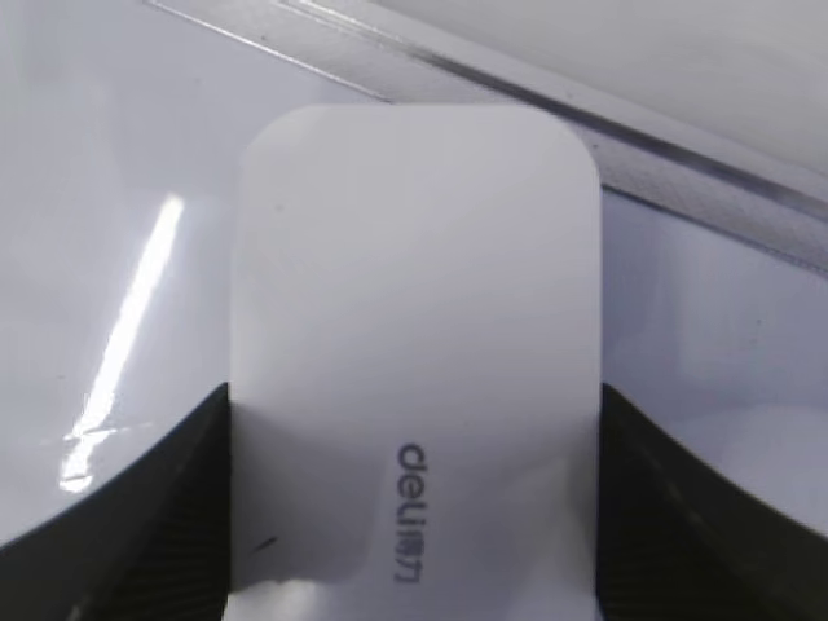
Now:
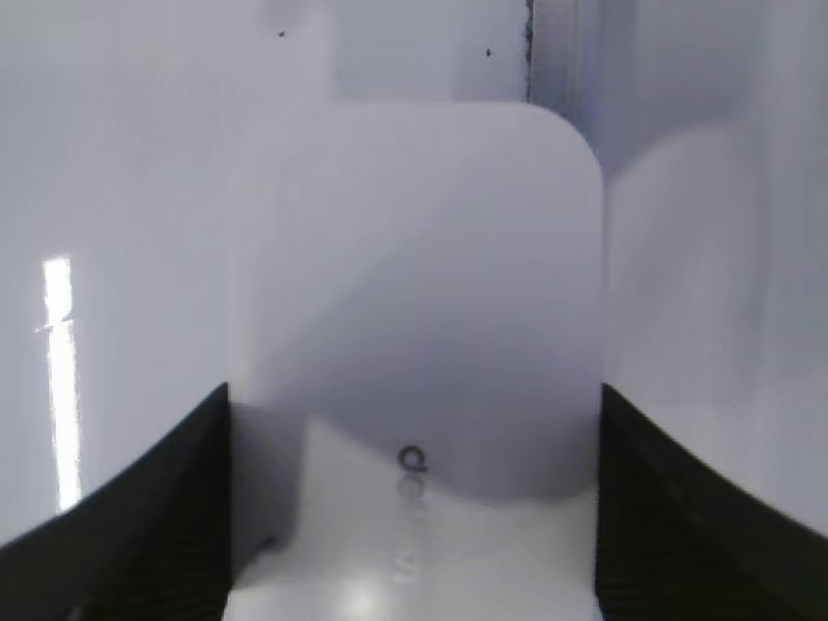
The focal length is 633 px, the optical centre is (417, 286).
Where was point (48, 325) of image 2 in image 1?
out of view
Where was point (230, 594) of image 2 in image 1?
moved
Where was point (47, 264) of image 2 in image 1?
out of view
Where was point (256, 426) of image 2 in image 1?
moved
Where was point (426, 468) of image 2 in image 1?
moved
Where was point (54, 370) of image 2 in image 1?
out of view
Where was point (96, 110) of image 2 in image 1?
out of view
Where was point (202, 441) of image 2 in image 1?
on the gripper
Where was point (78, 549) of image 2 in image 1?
on the gripper
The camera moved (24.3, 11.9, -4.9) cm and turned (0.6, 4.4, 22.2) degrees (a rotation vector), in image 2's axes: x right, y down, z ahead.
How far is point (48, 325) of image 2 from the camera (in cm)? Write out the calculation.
Match in image 1: out of view, so can't triangulate
Estimated depth: about 19.3 cm
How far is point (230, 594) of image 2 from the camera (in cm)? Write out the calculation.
Match in image 1: it moved, so can't triangulate
Estimated depth: about 10.3 cm
